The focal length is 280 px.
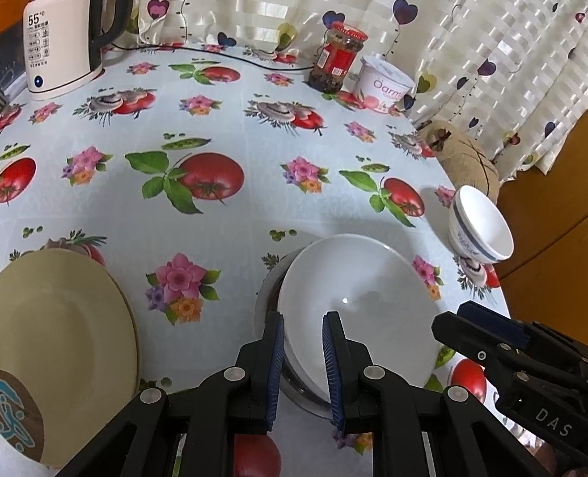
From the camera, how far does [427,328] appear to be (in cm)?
15.2

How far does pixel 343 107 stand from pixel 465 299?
36.3 centimetres

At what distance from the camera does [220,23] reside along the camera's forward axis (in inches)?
16.00

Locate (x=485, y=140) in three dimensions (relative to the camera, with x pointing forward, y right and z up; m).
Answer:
(0.751, 0.670, 0.357)

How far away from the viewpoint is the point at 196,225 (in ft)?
0.743

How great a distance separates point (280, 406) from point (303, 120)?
354mm

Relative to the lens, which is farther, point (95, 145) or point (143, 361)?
point (95, 145)

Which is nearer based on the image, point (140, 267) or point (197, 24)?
point (140, 267)

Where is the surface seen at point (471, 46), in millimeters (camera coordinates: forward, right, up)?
(435, 420, 471)

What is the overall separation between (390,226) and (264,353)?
253 mm

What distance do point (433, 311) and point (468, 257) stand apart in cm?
22.9

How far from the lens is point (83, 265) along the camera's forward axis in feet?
0.485

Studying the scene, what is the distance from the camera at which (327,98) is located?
441mm

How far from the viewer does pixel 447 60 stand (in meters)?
0.498

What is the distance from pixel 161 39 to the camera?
40.5cm

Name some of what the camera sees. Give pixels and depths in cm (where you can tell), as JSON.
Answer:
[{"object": "red-lidded jar", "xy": [338, 59], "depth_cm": 39.2}, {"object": "yogurt tub", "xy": [385, 83], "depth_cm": 42.2}, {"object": "flowered tablecloth", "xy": [213, 130], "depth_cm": 29.9}, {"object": "white kettle", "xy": [61, 45]}, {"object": "wide white bowl", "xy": [360, 291], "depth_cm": 17.5}, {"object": "steel bowl", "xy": [264, 304]}]

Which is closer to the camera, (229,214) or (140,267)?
(140,267)

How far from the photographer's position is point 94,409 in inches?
4.27
